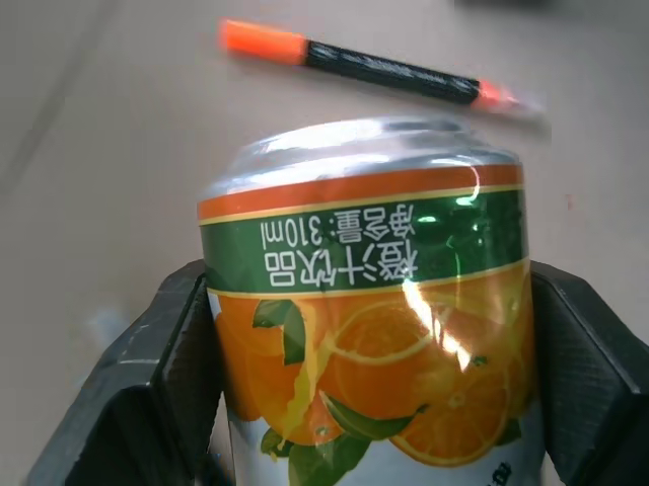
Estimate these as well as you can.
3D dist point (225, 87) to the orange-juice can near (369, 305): 0.137 m.
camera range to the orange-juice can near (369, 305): 0.060 m.
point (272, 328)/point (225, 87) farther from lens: Point (225, 87).
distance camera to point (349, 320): 0.060 m.
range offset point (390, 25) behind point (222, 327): 0.112 m.
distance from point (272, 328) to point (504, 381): 0.038 m.
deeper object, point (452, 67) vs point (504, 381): Point (452, 67).
